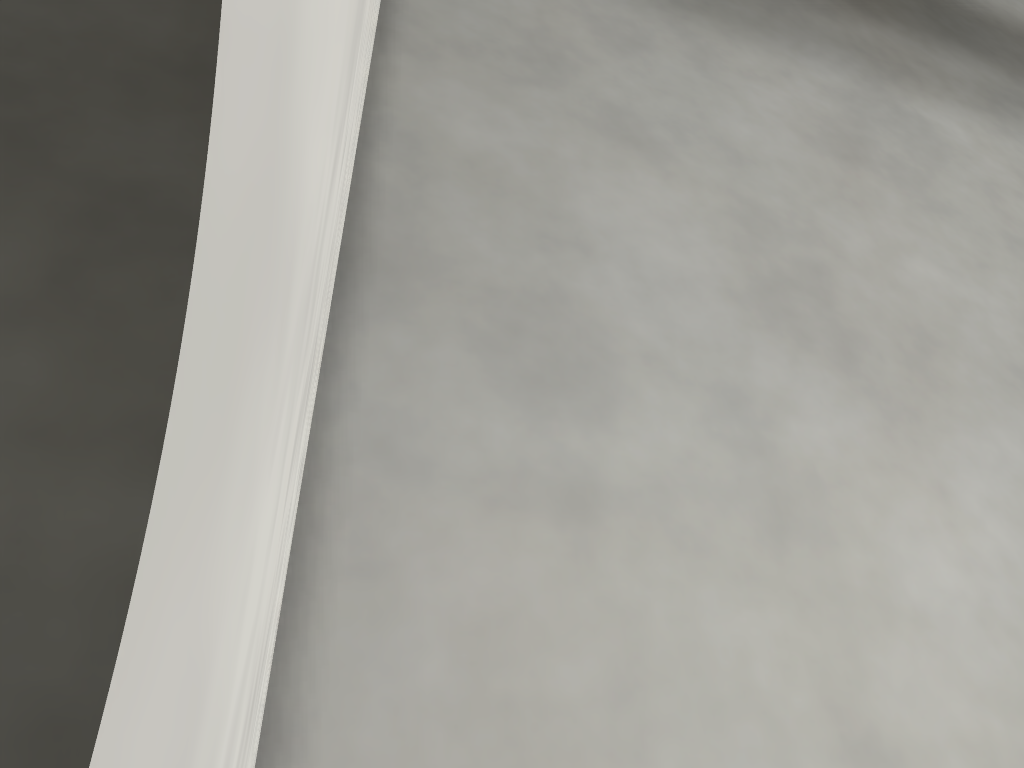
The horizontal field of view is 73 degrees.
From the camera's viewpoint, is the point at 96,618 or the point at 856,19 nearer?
the point at 96,618

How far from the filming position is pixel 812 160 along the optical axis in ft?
3.625

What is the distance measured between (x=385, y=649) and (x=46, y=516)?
0.255 m

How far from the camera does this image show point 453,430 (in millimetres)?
627

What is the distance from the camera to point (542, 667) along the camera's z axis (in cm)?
53.4

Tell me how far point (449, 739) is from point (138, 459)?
12.17 inches

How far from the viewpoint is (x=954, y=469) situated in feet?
2.637

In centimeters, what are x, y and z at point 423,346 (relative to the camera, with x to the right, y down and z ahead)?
(-8.5, -3.6, 66.9)

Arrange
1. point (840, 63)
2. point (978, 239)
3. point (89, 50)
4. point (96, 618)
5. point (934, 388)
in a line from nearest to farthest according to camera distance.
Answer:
point (96, 618) → point (89, 50) → point (934, 388) → point (978, 239) → point (840, 63)

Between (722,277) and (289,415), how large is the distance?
838 mm

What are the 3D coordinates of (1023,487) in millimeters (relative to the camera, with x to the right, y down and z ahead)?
(605, 122, 823)

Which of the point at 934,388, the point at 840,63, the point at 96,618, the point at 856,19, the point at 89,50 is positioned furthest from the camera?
the point at 856,19

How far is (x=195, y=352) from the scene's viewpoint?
0.020 m

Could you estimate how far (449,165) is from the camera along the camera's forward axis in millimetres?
828

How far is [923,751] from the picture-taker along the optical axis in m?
0.594

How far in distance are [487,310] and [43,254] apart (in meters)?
0.398

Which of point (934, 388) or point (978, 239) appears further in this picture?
point (978, 239)

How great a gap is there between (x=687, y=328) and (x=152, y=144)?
59.9 cm

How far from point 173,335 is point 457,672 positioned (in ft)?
1.196

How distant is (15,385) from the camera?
0.530 metres

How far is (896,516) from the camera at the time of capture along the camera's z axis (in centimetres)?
73.5

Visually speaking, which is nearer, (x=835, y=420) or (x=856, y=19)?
(x=835, y=420)

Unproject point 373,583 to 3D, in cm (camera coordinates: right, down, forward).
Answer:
(-10.5, 15.2, 53.0)
